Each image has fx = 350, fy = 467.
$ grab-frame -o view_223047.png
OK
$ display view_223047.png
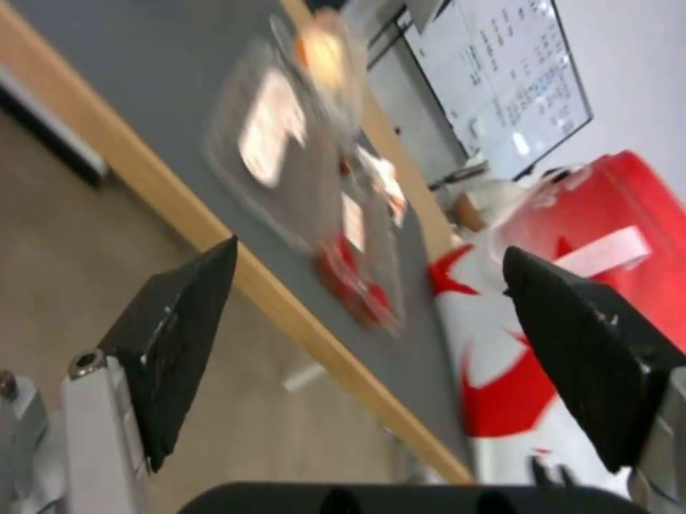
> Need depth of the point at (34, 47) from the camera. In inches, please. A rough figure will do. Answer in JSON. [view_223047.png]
{"estimate_in": 7}
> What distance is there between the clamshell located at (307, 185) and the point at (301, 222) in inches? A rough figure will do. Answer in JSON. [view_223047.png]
{"estimate_in": 2}
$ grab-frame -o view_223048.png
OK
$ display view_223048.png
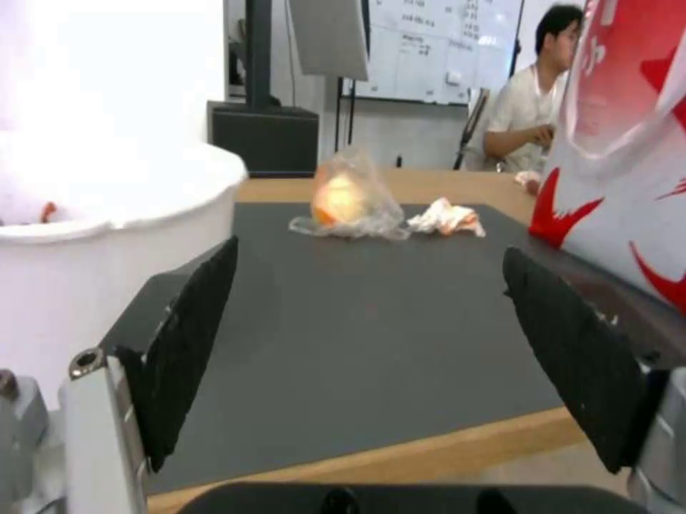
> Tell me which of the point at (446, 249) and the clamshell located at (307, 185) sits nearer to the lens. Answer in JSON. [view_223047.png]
{"estimate": "clamshell located at (307, 185)"}
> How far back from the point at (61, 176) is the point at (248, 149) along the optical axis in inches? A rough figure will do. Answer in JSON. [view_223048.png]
{"estimate_in": 13}
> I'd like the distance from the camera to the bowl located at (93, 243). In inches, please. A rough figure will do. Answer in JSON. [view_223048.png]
{"estimate_in": 6}
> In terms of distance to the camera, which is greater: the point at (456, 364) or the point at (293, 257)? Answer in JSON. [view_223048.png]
{"estimate": "point at (293, 257)"}
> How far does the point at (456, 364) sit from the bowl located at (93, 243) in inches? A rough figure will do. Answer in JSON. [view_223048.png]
{"estimate_in": 10}
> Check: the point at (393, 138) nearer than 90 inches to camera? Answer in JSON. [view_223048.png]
{"estimate": false}
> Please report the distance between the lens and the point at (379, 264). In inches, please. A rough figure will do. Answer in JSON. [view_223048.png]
{"estimate_in": 16}
